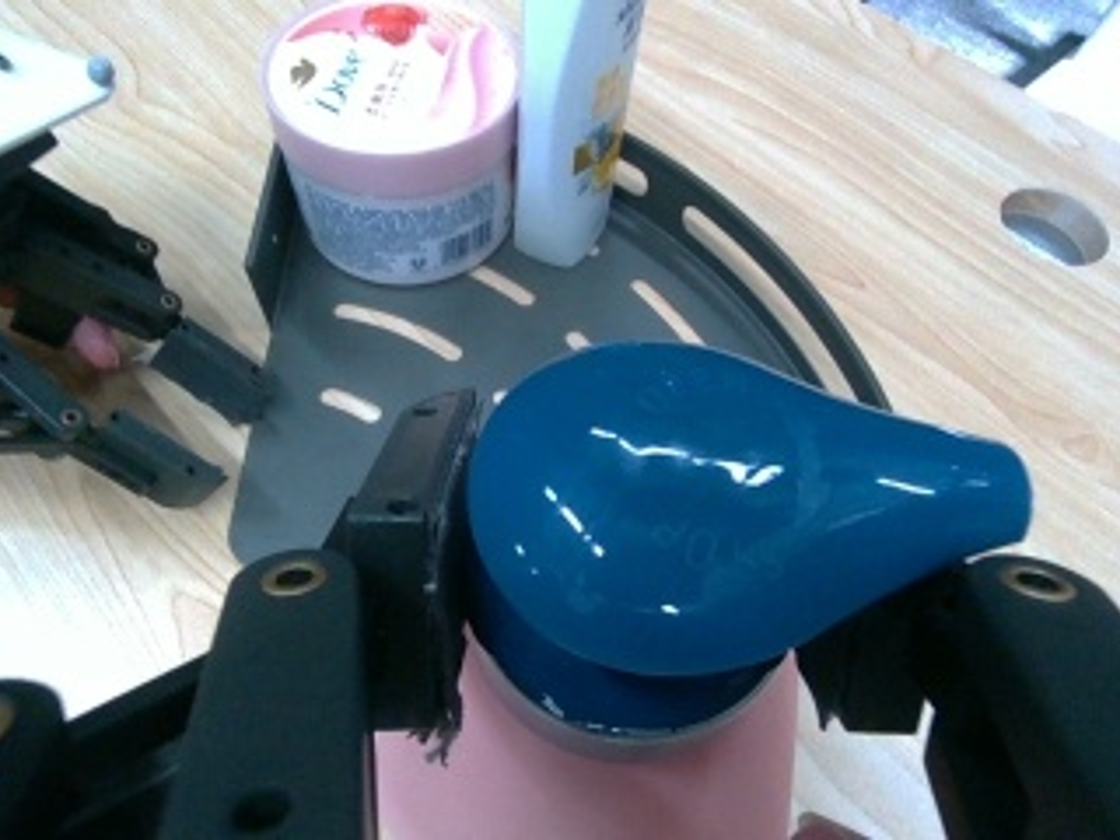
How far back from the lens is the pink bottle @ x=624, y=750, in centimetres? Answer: ~8 cm
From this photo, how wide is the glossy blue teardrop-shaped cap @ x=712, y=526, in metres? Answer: ~0.03 m
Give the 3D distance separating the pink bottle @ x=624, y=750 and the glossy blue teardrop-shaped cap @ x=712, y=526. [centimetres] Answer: ~3 cm
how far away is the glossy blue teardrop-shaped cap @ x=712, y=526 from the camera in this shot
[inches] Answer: ~3 in
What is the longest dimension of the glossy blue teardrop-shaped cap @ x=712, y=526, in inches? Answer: ~2 in
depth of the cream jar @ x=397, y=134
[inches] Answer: ~10 in
